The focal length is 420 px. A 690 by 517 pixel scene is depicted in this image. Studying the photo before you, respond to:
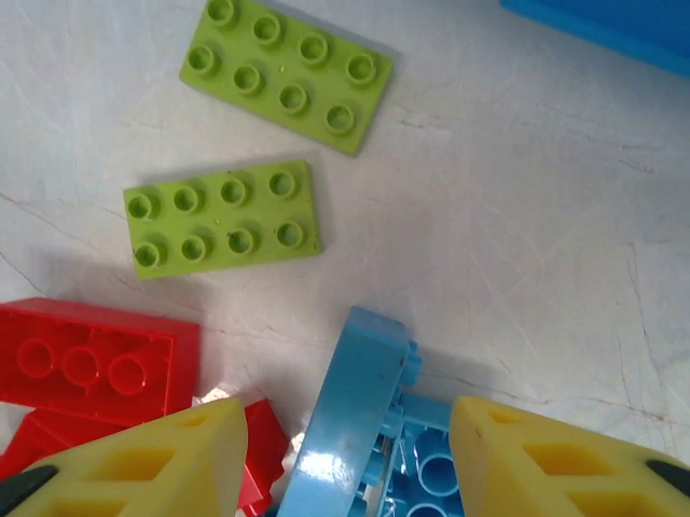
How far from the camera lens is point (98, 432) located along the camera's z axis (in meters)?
0.14

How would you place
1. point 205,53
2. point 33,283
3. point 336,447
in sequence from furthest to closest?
point 33,283
point 205,53
point 336,447

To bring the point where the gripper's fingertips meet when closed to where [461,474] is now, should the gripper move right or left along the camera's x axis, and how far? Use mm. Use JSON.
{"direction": "right", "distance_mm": 23}

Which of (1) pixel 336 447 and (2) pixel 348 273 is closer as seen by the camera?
(1) pixel 336 447

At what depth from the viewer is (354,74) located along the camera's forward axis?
0.434ft

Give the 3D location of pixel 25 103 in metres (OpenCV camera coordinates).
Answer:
(-0.116, -0.057, 0.154)

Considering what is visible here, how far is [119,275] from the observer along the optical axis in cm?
15.5

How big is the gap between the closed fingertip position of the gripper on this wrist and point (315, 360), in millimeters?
57

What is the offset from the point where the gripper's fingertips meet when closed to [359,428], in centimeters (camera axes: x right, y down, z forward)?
(0.4, 1.1, 2.4)

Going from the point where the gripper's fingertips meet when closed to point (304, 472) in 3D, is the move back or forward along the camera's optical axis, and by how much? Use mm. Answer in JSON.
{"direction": "forward", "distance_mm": 26}

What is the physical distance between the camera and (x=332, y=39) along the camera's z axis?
0.438 ft

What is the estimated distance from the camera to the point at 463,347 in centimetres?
14.3

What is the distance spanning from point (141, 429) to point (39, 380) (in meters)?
0.09

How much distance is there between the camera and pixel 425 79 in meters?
0.14

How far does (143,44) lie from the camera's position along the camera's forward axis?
0.15 meters

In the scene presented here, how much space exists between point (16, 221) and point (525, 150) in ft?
0.60

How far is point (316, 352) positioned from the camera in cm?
14.8

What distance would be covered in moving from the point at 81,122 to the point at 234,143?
0.06 metres

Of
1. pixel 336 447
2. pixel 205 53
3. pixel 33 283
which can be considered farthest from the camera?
pixel 33 283

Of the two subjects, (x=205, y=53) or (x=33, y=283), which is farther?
(x=33, y=283)

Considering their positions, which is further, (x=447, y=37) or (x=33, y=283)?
(x=33, y=283)

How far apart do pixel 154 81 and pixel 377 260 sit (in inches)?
3.96

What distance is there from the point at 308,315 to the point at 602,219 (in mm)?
101

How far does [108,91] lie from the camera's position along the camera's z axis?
0.15m

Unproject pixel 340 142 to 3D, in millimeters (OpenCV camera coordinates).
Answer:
(0, -37, 135)

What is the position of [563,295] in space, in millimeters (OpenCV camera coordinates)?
(73, 12, 138)

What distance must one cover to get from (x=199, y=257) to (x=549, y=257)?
4.48 inches
